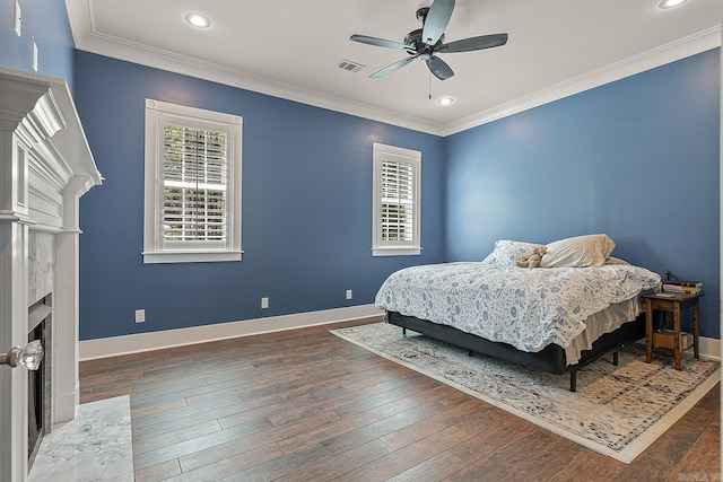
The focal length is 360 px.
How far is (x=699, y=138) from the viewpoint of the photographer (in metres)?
3.25

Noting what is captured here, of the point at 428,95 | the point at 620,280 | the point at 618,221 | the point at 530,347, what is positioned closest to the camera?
the point at 530,347

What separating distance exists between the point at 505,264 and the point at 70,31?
14.9ft

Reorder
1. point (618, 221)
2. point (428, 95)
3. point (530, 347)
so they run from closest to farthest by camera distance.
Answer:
point (530, 347), point (618, 221), point (428, 95)

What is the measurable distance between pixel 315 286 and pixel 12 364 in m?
3.67

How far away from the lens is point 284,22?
9.82ft

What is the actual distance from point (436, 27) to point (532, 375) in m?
2.69

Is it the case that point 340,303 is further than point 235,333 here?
Yes

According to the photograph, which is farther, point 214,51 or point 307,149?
point 307,149

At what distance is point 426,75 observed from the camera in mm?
3951

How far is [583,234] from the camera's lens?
4047 millimetres

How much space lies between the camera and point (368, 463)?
1732mm

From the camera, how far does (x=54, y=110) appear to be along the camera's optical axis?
1.04m

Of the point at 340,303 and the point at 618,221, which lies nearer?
the point at 618,221

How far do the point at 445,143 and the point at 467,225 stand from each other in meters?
1.40

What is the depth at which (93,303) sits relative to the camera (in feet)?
10.5

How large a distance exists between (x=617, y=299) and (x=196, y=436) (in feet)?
10.1

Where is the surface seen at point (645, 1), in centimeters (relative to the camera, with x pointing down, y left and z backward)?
(-182, -215, -272)

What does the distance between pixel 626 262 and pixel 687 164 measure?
1032 mm

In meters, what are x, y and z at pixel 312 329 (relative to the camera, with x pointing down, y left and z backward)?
(1.04, 0.58, -4.21)

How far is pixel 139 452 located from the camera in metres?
1.83

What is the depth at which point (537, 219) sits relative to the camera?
4.54 m

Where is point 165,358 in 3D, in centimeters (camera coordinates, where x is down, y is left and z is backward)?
(104, 174, -318)
